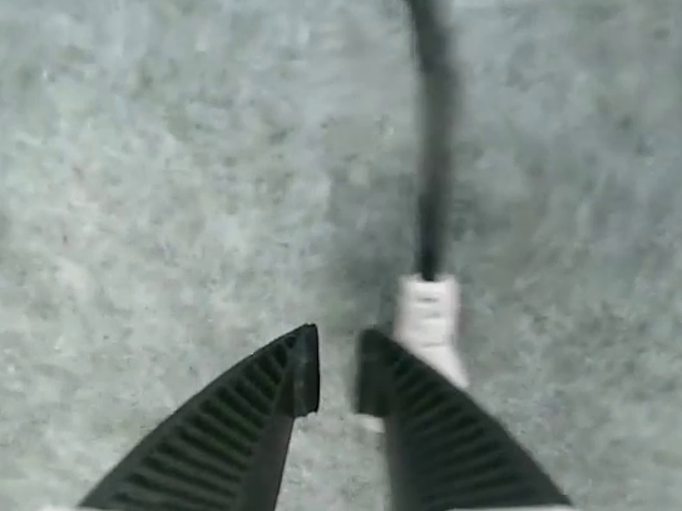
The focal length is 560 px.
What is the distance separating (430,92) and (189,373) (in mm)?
84

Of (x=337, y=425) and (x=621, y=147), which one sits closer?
(x=621, y=147)

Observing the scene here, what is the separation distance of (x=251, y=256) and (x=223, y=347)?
24 mm

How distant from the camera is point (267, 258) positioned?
0.12 metres

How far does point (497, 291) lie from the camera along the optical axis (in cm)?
12.8

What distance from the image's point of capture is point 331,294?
12.8cm

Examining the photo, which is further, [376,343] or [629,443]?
[629,443]

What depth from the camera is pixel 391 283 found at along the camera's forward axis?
127 millimetres

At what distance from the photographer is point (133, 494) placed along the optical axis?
8.2 cm

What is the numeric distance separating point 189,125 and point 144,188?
0.65 inches

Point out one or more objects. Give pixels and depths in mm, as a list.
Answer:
- white two-prong plug (431, 317): 129 mm

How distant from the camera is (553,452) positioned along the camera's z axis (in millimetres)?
143

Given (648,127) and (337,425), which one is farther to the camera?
(337,425)

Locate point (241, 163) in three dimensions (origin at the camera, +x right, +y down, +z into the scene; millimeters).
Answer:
(-21, -19, 118)

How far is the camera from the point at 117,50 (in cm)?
11.1

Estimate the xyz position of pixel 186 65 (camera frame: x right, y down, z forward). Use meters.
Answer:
(-0.030, -0.037, 0.112)

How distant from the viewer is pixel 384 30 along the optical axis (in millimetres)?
110

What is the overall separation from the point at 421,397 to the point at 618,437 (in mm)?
71
